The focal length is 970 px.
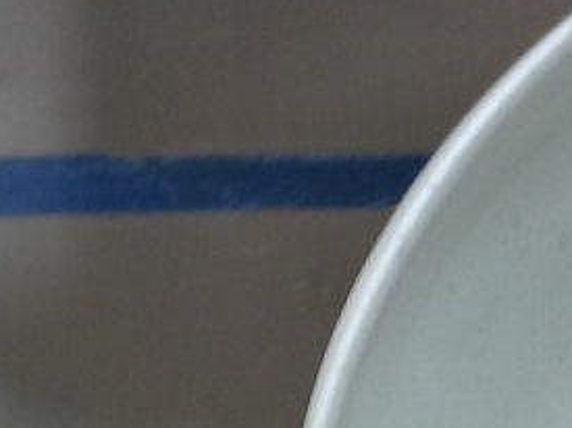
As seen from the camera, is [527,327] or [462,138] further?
[527,327]

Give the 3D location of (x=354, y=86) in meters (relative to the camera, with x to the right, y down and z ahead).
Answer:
(0.012, -0.023, 0.183)

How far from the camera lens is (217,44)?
17.5cm

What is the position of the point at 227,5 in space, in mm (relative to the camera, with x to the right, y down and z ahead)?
(-10, -36, 174)

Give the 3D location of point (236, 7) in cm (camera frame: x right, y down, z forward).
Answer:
(-0.9, -3.6, 17.5)

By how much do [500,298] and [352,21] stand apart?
56mm

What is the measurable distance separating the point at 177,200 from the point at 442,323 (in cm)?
5.3

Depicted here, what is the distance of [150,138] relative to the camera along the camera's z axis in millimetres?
176

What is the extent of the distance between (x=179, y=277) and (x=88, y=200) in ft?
0.07

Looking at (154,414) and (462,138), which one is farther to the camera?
(154,414)

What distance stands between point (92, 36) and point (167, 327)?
0.179ft

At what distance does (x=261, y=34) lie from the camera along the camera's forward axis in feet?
0.58

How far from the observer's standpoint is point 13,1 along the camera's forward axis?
0.17m

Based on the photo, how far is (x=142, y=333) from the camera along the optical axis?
18.2cm

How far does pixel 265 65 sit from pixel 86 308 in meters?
0.06

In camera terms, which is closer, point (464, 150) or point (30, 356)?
point (464, 150)

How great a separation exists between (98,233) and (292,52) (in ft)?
0.16

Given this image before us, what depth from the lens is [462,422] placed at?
0.17 meters

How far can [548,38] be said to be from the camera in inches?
6.07

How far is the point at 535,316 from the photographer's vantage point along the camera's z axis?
172 mm

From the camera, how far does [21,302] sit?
0.18 m
